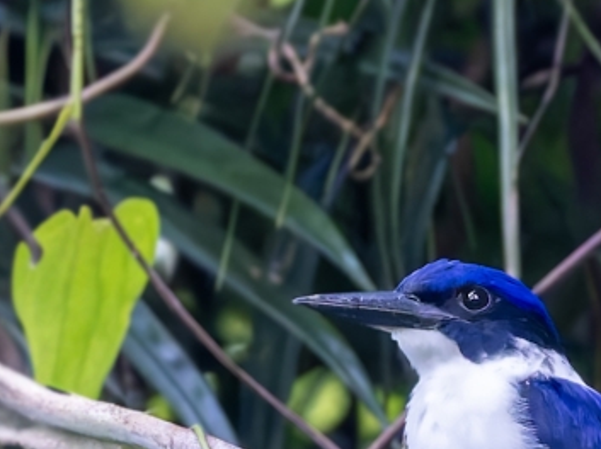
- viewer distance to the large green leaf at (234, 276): 27.5 in.
